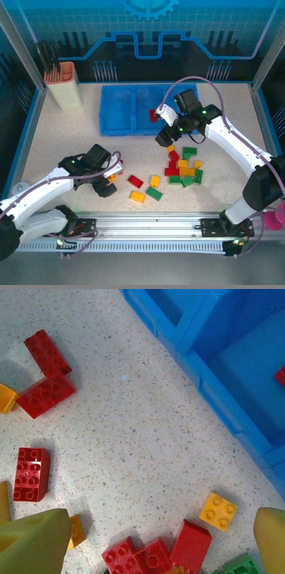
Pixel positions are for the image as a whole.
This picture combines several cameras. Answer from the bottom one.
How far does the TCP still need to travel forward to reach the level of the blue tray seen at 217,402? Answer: 16.7cm.
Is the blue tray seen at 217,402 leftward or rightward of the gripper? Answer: Right.
